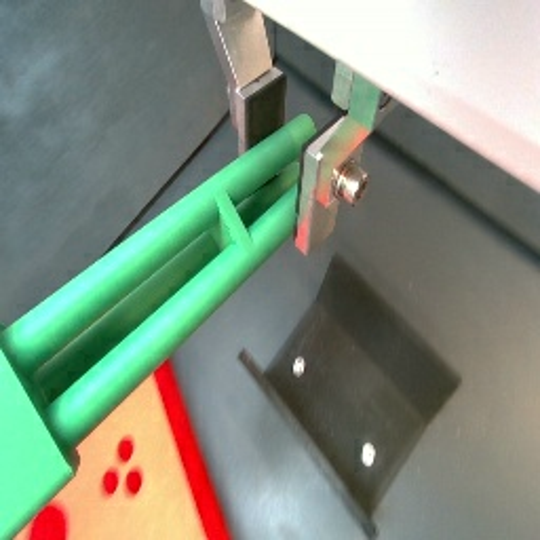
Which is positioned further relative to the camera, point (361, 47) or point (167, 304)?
point (167, 304)

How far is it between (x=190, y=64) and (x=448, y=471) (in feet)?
1.29

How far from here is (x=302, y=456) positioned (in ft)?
0.91

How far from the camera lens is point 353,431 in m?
0.27

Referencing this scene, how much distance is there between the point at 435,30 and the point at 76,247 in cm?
38.9

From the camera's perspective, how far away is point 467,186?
30.4cm

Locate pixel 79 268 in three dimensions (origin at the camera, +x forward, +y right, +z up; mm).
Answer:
(371, -209, 3)

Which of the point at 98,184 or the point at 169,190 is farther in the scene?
the point at 169,190

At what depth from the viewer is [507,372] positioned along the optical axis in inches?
10.38

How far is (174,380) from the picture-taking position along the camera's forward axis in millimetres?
313

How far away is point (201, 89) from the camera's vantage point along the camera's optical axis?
1.273 feet

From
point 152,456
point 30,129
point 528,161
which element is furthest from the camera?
point 30,129

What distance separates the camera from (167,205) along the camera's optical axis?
1.277 feet

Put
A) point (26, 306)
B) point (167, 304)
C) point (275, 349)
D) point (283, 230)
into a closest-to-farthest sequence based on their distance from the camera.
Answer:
point (167, 304), point (283, 230), point (275, 349), point (26, 306)

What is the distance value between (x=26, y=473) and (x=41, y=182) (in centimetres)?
32.6

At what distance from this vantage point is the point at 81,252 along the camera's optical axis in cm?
36.9

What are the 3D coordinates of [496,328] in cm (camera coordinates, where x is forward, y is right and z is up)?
(27.5, 19.6, -3.5)

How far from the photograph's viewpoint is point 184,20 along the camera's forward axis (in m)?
0.37

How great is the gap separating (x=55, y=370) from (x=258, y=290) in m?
0.23

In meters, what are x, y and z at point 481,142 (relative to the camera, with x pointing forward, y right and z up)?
(0.063, 0.042, 0.019)

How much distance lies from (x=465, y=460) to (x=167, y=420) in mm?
232

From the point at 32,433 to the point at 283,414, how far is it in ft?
0.55

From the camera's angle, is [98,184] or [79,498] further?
[98,184]
